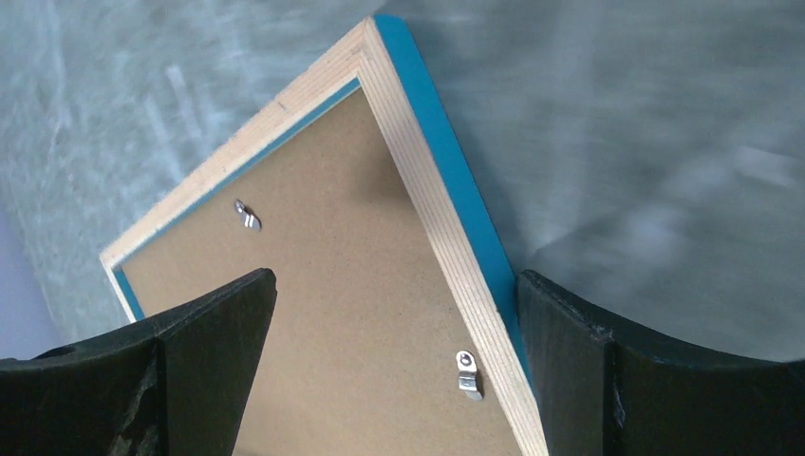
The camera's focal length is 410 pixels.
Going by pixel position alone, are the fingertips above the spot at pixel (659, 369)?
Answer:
Yes
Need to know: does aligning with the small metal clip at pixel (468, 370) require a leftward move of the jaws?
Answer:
No
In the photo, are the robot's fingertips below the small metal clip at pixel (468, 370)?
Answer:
No
